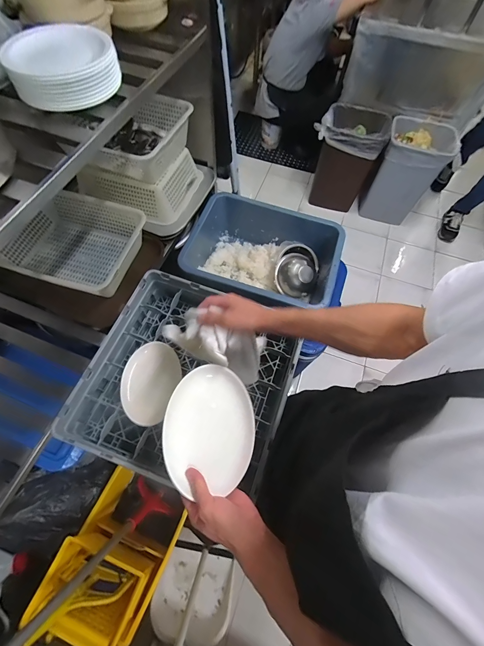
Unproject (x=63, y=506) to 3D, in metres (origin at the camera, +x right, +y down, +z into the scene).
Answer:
(-0.555, 0.570, 0.889)

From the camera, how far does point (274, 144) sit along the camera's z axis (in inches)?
85.73

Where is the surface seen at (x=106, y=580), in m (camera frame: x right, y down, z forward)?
(-0.362, 0.687, 0.763)

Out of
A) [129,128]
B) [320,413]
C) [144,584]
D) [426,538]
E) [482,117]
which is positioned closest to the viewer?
[426,538]

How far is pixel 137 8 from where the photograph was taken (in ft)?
2.148

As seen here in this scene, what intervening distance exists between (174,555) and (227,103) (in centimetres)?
174.2

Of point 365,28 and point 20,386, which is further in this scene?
point 365,28

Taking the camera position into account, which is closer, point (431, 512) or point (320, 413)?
point (431, 512)

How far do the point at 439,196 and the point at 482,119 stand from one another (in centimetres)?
47.4

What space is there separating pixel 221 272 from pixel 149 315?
0.362m

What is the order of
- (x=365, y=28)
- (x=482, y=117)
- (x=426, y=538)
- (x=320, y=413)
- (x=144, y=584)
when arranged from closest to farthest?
1. (x=426, y=538)
2. (x=320, y=413)
3. (x=144, y=584)
4. (x=365, y=28)
5. (x=482, y=117)

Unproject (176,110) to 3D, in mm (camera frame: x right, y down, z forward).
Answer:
(-215, -699, 940)

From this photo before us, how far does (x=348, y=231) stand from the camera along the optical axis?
6.069 ft

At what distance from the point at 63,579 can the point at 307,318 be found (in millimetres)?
947

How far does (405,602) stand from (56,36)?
0.892 m

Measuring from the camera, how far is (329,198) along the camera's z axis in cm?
195.7

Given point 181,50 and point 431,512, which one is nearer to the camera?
point 431,512

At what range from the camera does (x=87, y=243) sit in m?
0.955

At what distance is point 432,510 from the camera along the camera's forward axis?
192 millimetres

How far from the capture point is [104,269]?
0.921 m

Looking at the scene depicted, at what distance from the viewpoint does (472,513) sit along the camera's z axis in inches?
6.71

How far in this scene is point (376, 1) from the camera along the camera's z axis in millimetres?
1300

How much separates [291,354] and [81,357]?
1.919 ft
